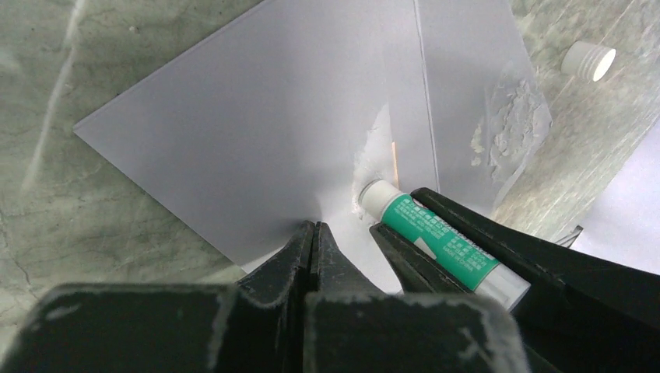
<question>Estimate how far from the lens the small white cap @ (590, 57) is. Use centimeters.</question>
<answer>Around 20.3 cm.</answer>
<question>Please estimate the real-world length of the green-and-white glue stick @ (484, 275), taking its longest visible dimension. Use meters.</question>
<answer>Around 0.077 m.</answer>
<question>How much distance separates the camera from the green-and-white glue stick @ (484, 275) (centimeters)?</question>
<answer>Around 12.0 cm.</answer>
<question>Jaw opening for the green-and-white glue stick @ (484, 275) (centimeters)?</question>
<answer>Around 1.4 cm.</answer>
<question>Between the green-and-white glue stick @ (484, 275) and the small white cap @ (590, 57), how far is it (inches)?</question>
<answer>Around 6.8 in.</answer>
